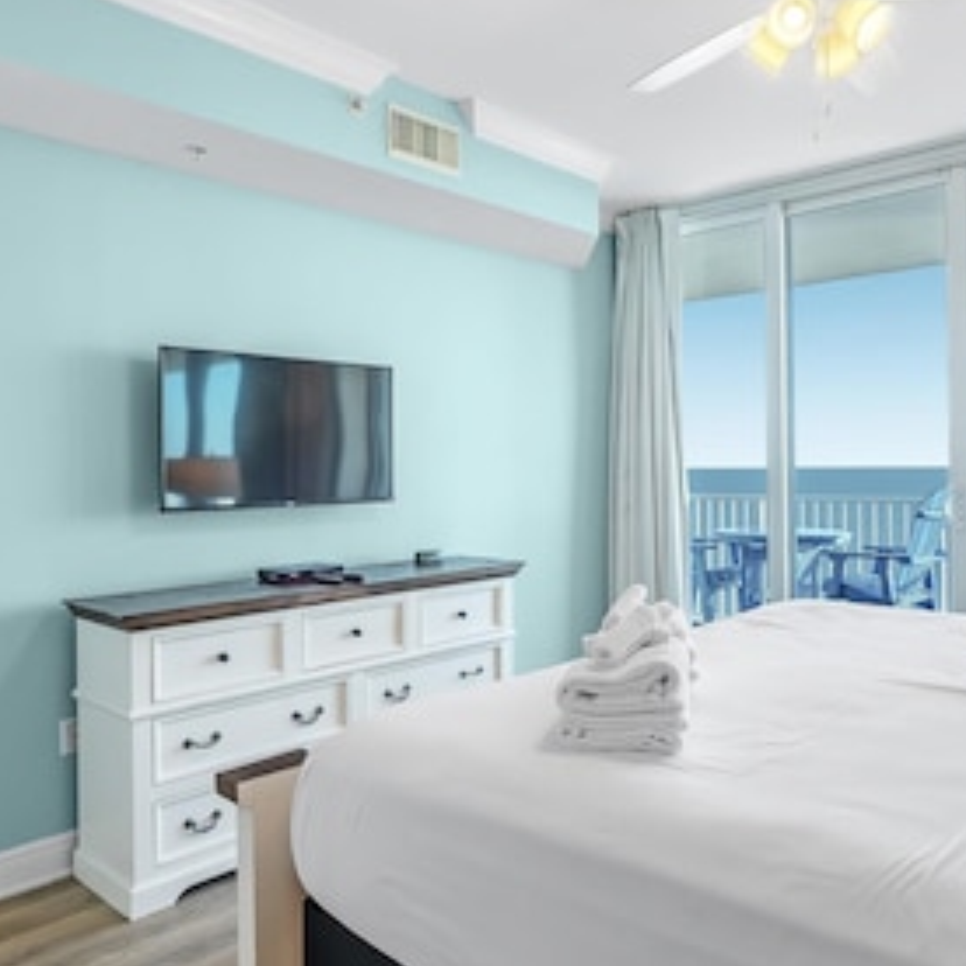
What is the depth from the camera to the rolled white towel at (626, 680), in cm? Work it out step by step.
Edge pixels: (557, 690), (693, 674)
True size across the line of sight ≈ 23.4 cm
Size in the image = √((693 - 557)² + (690 - 674)²) = 137 px
Focal length ≈ 910 px
Distance from the camera = focal length · true size / size in the image = 910 · 23.4 / 137 = 155.4 cm
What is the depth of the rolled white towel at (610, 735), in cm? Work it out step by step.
Edge pixels: (550, 732), (683, 738)
True size across the line of sight ≈ 22.3 cm
Size in the image = √((683 - 550)² + (738 - 732)²) = 133 px
Distance from the camera = focal length · true size / size in the image = 910 · 22.3 / 133 = 152.6 cm
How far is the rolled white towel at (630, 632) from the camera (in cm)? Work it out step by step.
Edge pixels: (582, 644), (690, 644)
True size across the line of sight ≈ 20.7 cm
Size in the image = 690 - 582 = 108 px
Distance from the camera = focal length · true size / size in the image = 910 · 20.7 / 108 = 174.4 cm
